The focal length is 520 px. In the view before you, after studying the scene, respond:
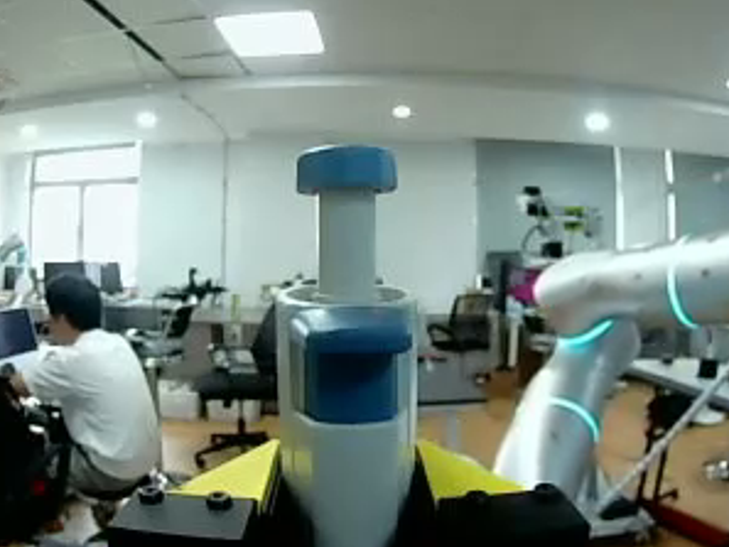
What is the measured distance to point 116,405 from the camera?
1.754 m

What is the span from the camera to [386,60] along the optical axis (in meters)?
3.502

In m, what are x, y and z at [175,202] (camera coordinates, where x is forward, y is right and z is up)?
(5.312, -2.027, 0.756)

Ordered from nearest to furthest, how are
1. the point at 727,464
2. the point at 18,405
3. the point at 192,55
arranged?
the point at 18,405
the point at 727,464
the point at 192,55

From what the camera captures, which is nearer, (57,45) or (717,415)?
(57,45)

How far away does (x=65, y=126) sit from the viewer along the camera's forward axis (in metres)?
4.404

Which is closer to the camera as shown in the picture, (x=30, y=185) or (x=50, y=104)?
(x=50, y=104)

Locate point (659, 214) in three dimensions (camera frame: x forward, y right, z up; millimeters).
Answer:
(5431, 3480, 658)

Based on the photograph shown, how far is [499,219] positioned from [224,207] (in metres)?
2.919

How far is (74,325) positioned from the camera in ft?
6.100

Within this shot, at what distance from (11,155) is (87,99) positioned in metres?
2.729

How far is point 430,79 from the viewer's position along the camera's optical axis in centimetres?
371.2

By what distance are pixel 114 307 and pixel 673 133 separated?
5.947m

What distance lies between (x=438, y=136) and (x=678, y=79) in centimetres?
259.7

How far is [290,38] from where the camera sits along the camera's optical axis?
9.786ft

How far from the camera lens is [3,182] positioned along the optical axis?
5228mm

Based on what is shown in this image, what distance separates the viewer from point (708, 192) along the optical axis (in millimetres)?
5349

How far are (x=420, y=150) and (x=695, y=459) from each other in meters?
3.954

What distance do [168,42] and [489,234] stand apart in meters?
3.733

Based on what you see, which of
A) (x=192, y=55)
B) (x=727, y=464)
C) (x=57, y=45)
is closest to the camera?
(x=727, y=464)

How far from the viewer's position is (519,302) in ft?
16.359

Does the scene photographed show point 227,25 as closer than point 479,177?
Yes

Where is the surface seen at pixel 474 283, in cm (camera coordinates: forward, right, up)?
(541.1, 116.3, -10.9)
